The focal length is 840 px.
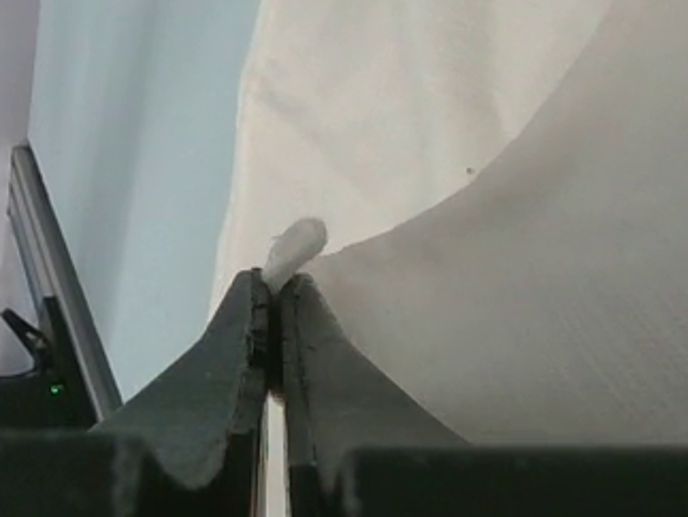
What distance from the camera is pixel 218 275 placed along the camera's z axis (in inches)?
14.41

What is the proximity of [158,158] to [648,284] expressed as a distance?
312 millimetres

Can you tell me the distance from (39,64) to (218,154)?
1.363 ft

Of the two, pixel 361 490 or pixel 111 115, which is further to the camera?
pixel 111 115

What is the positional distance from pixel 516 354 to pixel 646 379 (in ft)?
0.119

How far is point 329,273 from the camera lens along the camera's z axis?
272 millimetres

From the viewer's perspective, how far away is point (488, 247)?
0.682 ft

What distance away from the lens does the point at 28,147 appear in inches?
30.60

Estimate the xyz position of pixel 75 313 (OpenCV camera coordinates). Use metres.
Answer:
(-0.192, 0.040, 0.590)

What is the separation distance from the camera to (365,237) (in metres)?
0.258

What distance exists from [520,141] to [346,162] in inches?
3.24

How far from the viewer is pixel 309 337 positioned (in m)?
0.109

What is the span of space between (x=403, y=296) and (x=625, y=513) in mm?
204

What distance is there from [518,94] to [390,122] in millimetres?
54

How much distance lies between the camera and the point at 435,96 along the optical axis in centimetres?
22.2

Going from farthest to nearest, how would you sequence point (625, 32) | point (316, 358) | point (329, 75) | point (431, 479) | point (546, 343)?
point (329, 75) > point (546, 343) > point (625, 32) > point (316, 358) > point (431, 479)

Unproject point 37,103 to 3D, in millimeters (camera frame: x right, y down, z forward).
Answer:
(-272, -138, 714)

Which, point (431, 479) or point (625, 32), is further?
point (625, 32)

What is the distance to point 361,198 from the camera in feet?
0.853

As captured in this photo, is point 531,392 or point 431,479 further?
point 531,392

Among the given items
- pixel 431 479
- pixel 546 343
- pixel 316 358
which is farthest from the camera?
pixel 546 343

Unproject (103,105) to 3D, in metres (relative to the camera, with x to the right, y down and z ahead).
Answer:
(-0.154, -0.098, 0.519)

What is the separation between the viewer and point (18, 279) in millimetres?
768
